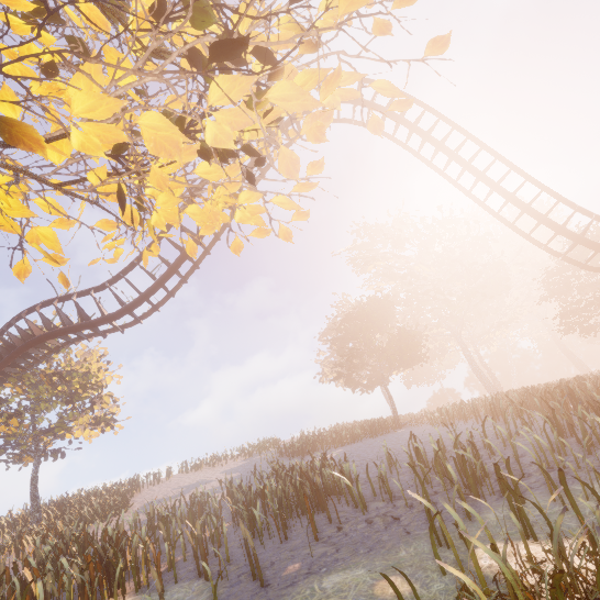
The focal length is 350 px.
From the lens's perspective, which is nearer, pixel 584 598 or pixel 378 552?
pixel 584 598

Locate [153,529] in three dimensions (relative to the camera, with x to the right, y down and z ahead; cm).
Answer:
(-462, 730, 1103)

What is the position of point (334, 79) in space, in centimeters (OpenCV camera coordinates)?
(40, -245, 406)

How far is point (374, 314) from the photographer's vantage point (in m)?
31.4

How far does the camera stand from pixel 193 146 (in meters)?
4.04

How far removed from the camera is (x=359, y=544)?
607 centimetres

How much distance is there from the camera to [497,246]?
5464 centimetres

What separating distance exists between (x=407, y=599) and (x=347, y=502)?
4.70m

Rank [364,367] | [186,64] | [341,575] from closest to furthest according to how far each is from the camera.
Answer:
[341,575] < [186,64] < [364,367]

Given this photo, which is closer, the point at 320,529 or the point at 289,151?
the point at 289,151

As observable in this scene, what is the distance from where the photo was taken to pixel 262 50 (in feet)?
15.4

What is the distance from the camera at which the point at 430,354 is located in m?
48.9

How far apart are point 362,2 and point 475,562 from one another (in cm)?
626

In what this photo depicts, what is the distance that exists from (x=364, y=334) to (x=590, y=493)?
86.2ft

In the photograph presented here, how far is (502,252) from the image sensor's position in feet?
113

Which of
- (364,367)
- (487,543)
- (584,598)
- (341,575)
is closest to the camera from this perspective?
(584,598)

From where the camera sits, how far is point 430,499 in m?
6.73

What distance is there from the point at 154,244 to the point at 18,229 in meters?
2.12

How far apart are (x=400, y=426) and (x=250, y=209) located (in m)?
25.8

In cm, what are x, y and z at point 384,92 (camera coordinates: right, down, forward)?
(127, -305, 534)

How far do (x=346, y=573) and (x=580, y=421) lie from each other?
5.91 m

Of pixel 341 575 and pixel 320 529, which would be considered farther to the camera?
pixel 320 529

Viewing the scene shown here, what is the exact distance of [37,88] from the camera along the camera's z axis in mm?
6201
